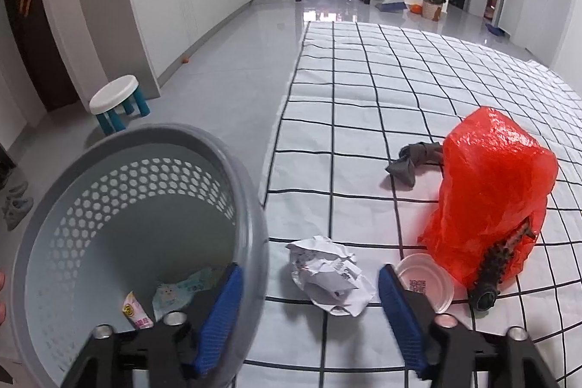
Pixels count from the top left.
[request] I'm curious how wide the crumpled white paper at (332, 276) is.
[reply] The estimated width of the crumpled white paper at (332, 276) is 0.033 m.
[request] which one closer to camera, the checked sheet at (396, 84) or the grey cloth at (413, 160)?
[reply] Checking the checked sheet at (396, 84) against the grey cloth at (413, 160), the one with less depth is the grey cloth.
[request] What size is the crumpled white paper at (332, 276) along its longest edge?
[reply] The span of the crumpled white paper at (332, 276) along its longest direction is 0.050 m.
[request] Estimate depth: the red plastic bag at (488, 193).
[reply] The estimated depth of the red plastic bag at (488, 193) from the camera is 0.113 m.
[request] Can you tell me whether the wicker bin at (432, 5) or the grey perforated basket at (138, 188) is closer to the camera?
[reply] Comparing the wicker bin at (432, 5) with the grey perforated basket at (138, 188), the nearer to the camera is the grey perforated basket.
